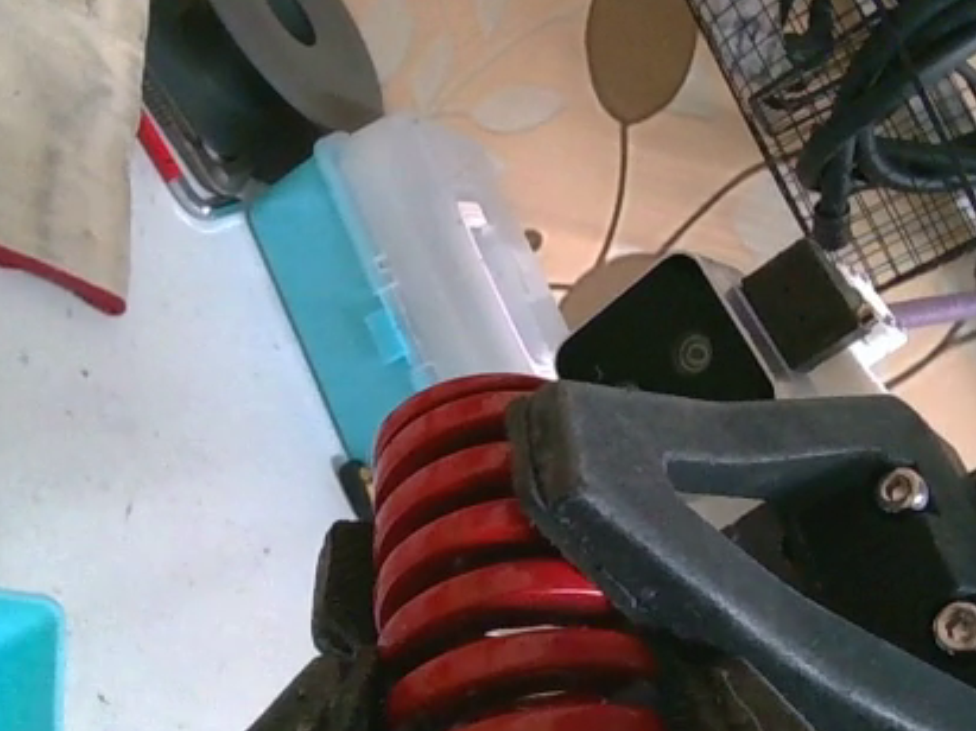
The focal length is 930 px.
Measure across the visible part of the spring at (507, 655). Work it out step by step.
True size ≈ 2.6 cm
Opposite edges: (381, 655), (651, 655)
Size in pixels = 651 - 381 = 270 px
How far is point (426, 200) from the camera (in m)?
0.557
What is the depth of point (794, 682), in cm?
8.5
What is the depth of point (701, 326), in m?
0.161
